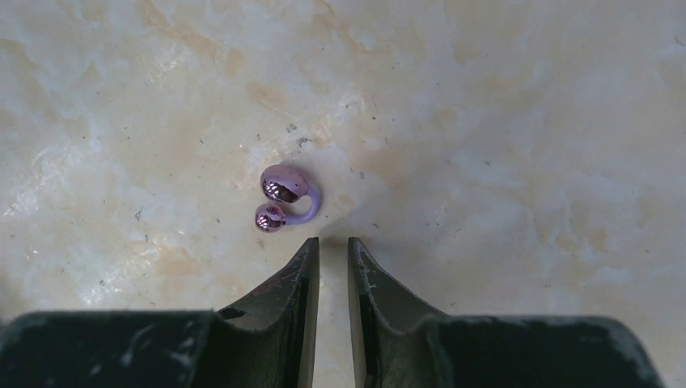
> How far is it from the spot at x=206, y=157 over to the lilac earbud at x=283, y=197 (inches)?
1.6 inches.
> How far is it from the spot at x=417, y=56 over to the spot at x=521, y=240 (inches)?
3.3 inches.
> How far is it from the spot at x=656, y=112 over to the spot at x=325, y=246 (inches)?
5.3 inches.
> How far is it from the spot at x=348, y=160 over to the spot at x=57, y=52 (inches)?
5.4 inches.
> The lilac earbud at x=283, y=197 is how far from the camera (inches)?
5.7 inches.
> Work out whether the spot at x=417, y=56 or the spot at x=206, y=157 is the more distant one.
The spot at x=206, y=157.
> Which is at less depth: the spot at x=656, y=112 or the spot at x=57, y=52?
The spot at x=656, y=112.
